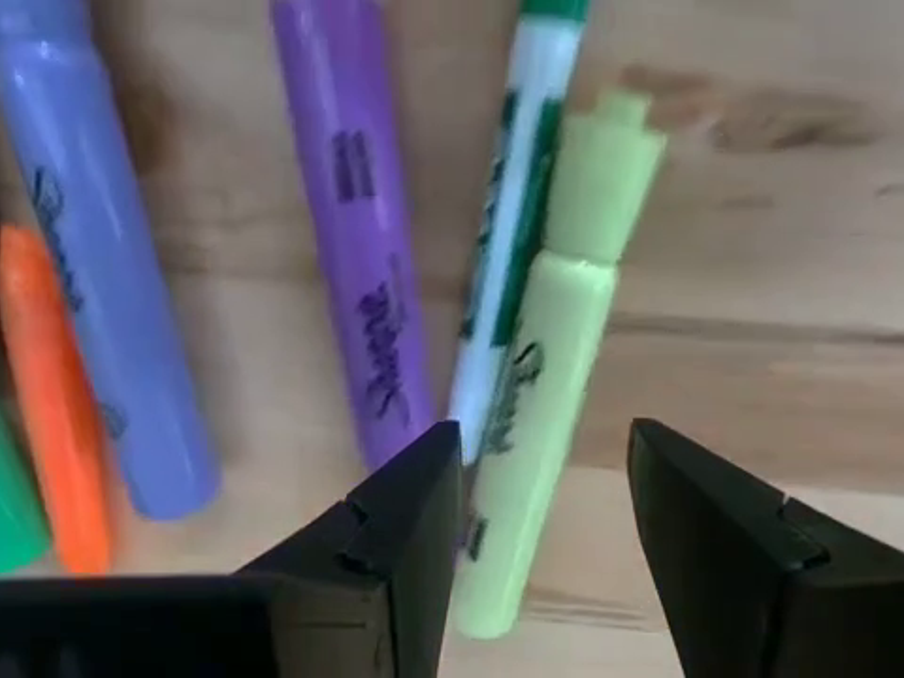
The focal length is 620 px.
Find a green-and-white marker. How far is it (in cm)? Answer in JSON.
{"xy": [539, 72], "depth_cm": 10.6}
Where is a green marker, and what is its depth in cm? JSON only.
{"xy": [609, 153], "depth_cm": 10.7}
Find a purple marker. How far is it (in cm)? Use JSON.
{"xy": [49, 74], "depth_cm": 10.0}
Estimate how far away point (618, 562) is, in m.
0.160
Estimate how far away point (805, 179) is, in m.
0.122
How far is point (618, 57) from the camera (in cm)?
11.3
